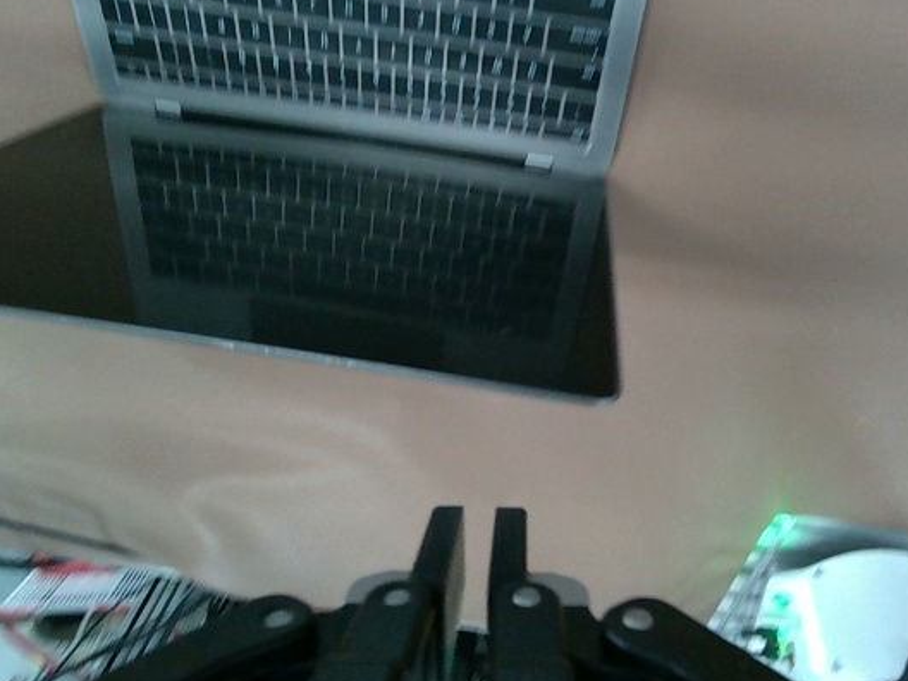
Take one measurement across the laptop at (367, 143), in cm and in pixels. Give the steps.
True size ≈ 27.7 cm
Edges: (105, 143), (614, 143)
Size in pixels = 614 − 105 = 509 px
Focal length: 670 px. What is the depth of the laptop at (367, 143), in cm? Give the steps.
Distance = focal length × true size / size in pixels = 670 × 27.7 / 509 = 36.5 cm
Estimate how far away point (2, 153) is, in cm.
32.4
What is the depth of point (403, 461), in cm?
56.9
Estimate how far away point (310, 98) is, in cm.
38.0
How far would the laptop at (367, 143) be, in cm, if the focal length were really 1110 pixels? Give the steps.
Distance = focal length × true size / size in pixels = 1110 × 27.7 / 509 = 60.4 cm
